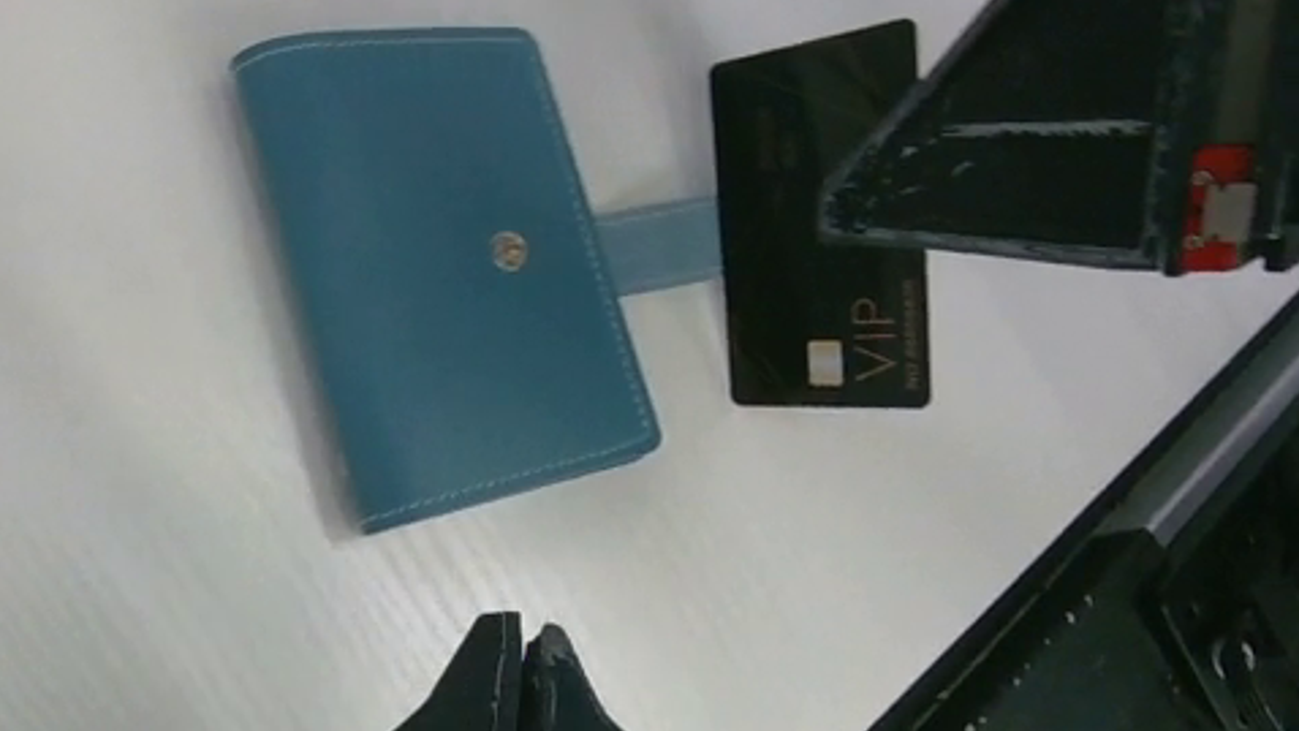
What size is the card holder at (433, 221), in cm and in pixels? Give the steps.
True size ≈ 10.4 cm
Edges: (381, 31), (514, 493)
Size in pixels = sqrt((514 - 381)^2 + (493 - 31)^2) = 481 px
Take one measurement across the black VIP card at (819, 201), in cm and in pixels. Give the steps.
True size ≈ 8.3 cm
Edges: (813, 42), (828, 403)
Size in pixels = sqrt((828 - 813)^2 + (403 - 42)^2) = 361 px
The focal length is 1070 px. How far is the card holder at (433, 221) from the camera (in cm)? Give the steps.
Depth = focal length * true size / size in pixels = 1070 * 10.4 / 481 = 23.1 cm
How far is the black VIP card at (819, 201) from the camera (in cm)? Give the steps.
Depth = focal length * true size / size in pixels = 1070 * 8.3 / 361 = 24.6 cm
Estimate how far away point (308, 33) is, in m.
0.22
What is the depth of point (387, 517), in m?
0.22
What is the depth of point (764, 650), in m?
0.28
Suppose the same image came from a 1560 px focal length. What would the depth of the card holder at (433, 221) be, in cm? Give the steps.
Depth = focal length * true size / size in pixels = 1560 * 10.4 / 481 = 33.7 cm
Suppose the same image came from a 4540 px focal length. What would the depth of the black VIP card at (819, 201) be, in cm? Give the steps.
Depth = focal length * true size / size in pixels = 4540 * 8.3 / 361 = 104.4 cm
